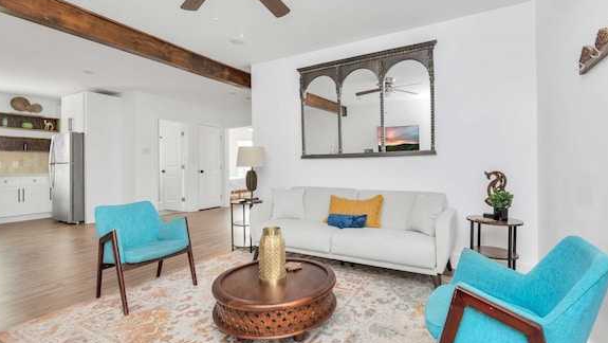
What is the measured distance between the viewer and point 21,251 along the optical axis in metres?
4.14

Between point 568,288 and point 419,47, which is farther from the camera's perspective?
point 419,47

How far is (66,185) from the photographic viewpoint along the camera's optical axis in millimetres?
6045

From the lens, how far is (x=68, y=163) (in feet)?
19.6

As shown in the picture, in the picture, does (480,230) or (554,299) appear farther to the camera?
(480,230)

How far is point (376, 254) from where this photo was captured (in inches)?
110

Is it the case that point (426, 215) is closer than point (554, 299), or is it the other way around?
point (554, 299)

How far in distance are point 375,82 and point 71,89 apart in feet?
19.1

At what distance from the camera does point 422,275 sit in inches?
118

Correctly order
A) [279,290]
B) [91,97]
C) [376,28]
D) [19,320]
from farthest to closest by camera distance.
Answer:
[91,97], [376,28], [19,320], [279,290]

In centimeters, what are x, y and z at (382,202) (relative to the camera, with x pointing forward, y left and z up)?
(332, -84, -33)

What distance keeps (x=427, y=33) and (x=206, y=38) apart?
2.59m

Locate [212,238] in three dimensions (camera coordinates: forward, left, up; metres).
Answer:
(4.65, 1.36, -0.99)

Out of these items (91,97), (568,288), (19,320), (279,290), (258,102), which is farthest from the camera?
(91,97)

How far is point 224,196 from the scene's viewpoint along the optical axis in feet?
26.8

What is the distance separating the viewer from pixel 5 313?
243cm

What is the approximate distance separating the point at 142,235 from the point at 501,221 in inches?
123

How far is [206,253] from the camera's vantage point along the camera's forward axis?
3.90 m

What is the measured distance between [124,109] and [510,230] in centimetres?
688

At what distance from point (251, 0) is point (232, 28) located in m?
0.68

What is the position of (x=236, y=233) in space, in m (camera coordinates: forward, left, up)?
(4.81, 1.03, -0.94)

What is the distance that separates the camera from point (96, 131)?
6.17m

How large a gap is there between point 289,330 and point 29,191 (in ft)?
23.5
